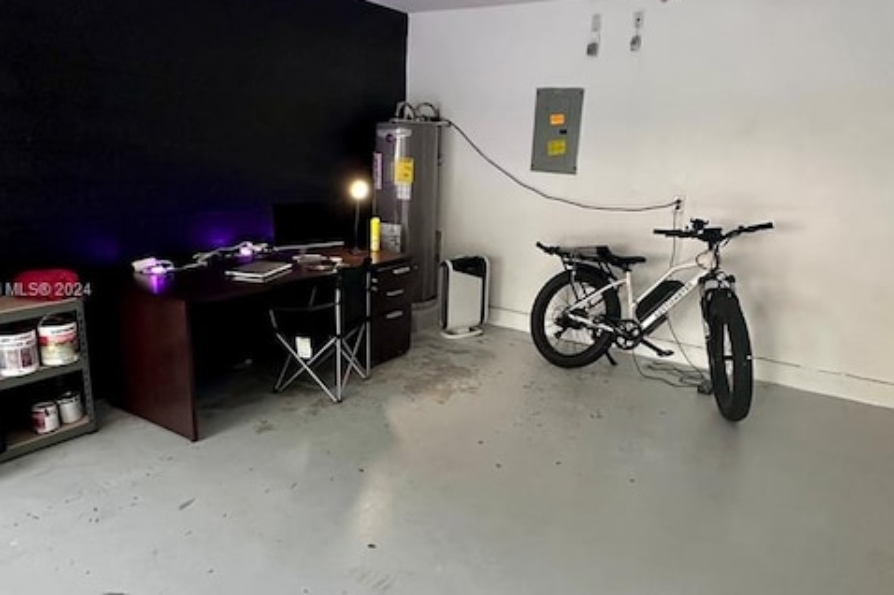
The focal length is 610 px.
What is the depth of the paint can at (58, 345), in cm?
287.5
